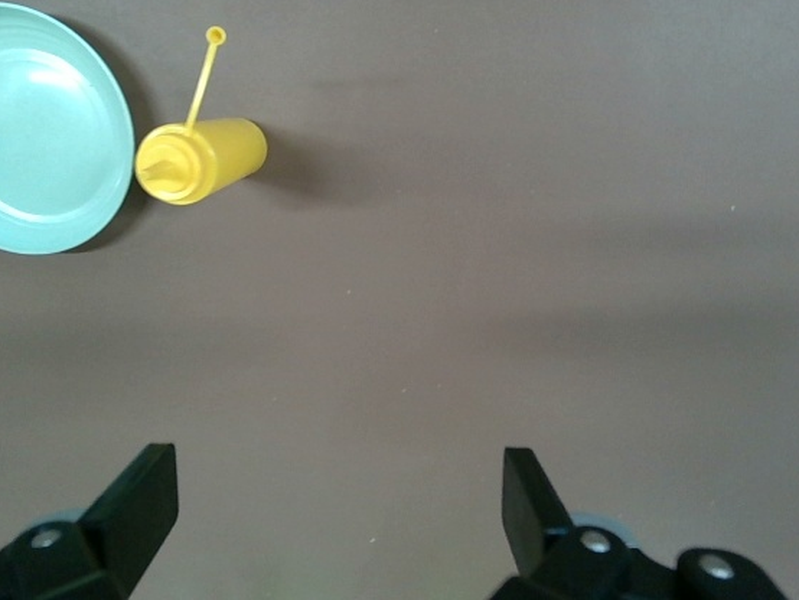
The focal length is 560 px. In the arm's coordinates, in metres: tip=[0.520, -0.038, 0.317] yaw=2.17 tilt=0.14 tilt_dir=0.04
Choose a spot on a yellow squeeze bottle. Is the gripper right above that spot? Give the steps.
Yellow squeeze bottle: pixel (186, 160)
Where the gripper would land: (392, 239)
Gap right in the picture ~ -0.110 m
Gap up in the picture ~ 0.077 m
Picture right, in the arm's axes = (cos(yaw), sin(yaw)) = (cos(2.17), sin(2.17)) = (-0.564, 0.826)
Picture up, in the arm's axes = (-sin(yaw), cos(yaw)) = (-0.826, -0.564)
Move = gap right * picture right + gap up * picture up = -0.110 * (-0.564, 0.826) + 0.077 * (-0.826, -0.564) = (-0.002, -0.134) m
Target = tip + move = (0.520, -0.038) + (-0.002, -0.134) = (0.518, -0.172) m
Distance to move = sqrt((-0.002)**2 + (-0.134)**2) = 0.134 m
Lined up (within 0.02 m)? 0.134 >= 0.02, so no
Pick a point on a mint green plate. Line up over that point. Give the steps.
Mint green plate: pixel (23, 120)
Where the gripper would land: (392, 239)
Gap right in the picture ~ -0.306 m
Gap up in the picture ~ 0.104 m
Picture right, in the arm's axes = (cos(yaw), sin(yaw)) = (cos(2.17), sin(2.17)) = (-0.564, 0.826)
Picture up, in the arm's axes = (-sin(yaw), cos(yaw)) = (-0.826, -0.564)
Move = gap right * picture right + gap up * picture up = -0.306 * (-0.564, 0.826) + 0.104 * (-0.826, -0.564) = (0.087, -0.311) m
Target = tip + move = (0.520, -0.038) + (0.087, -0.311) = (0.607, -0.349) m
Distance to move = sqrt(0.087**2 + (-0.311)**2) = 0.323 m
Already lined up (within 0.02 m)? 0.323 >= 0.02, so no
